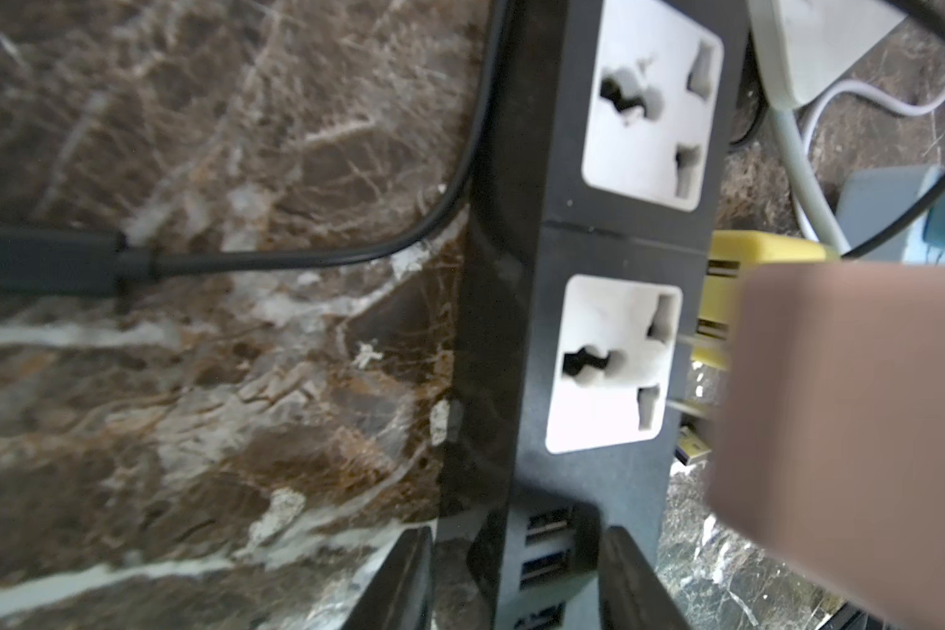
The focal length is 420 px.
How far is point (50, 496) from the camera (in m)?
0.069
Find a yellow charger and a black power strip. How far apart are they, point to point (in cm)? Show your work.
Yellow charger: pixel (742, 248), depth ≈ 12.3 cm
Black power strip: pixel (531, 502), depth ≈ 8.1 cm
Gap in the image plane ≈ 8.3 cm
Depth gap = 12.3 − 8.1 = 4.2 cm
Distance = √(gap in the image plane² + depth gap²) = √(8.3² + 4.2²) = 9.3 cm
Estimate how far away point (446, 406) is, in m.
0.103
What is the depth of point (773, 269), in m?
0.063
